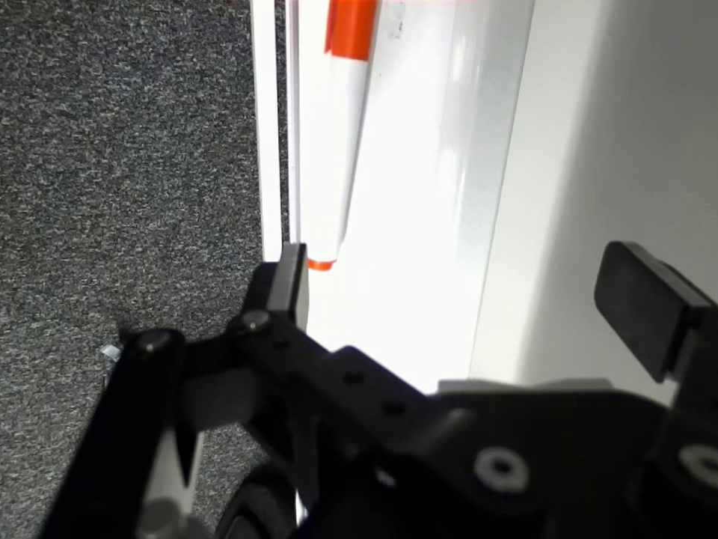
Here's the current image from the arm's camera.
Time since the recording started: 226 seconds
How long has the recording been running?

226 seconds

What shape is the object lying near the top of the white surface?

Long and cylindrical

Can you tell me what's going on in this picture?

A black gripper is held over a bright white surface with a white and orange marker-like object on it, next to a speckled dark grey carpet-like area.

I'd like the distance from the camera to pixel (143, 260).

Approx. 88.7 centimeters

Distance, the carpet located at (78, 165) to pixel (381, 300)?

Approx. 70.4 centimeters

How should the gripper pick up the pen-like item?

Close the fingers gently across its narrow body, taking care not to scrape the white edge beside it.

